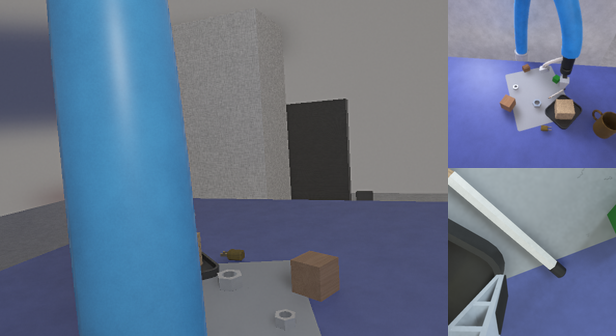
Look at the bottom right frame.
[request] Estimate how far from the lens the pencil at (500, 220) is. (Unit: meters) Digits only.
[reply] 0.143
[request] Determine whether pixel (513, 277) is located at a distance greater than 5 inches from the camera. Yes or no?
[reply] yes
